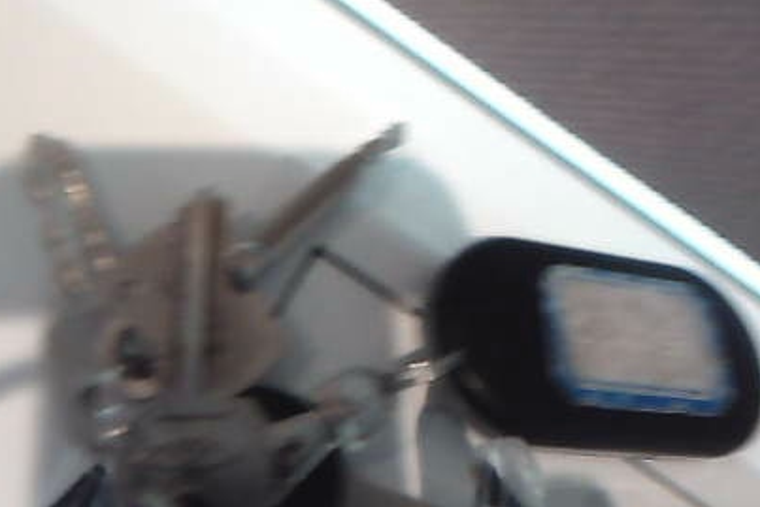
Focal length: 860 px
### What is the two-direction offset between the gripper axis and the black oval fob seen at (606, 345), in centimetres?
4.7 right and 2.7 down

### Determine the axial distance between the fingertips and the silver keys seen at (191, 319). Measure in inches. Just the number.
1.5

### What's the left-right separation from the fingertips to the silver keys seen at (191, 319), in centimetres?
2.2 left

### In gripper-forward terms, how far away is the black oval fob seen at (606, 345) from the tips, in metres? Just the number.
0.049

